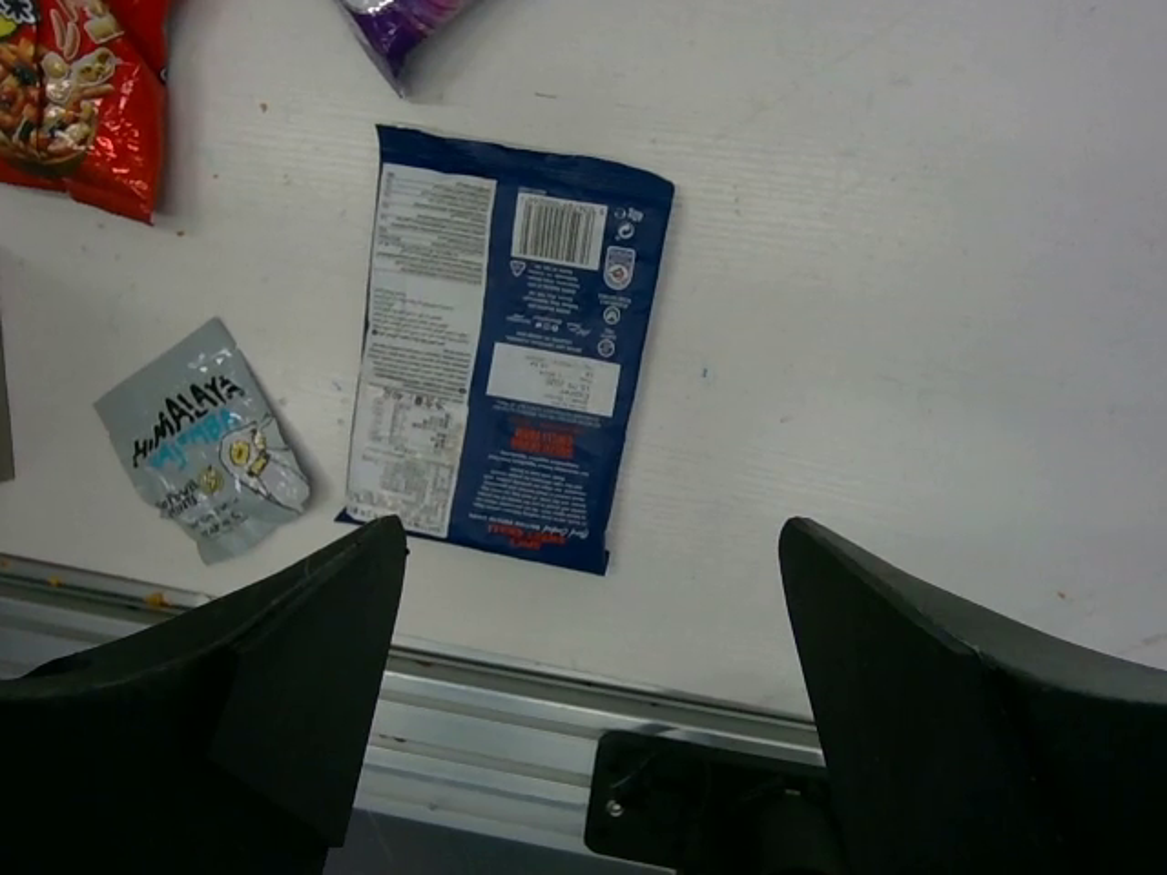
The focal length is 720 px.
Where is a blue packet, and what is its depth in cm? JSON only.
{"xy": [516, 259], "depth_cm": 32.8}
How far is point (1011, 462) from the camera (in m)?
0.323
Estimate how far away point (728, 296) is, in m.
0.322
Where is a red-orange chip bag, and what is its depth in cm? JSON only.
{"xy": [82, 99], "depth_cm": 31.2}
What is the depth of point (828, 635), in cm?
11.9
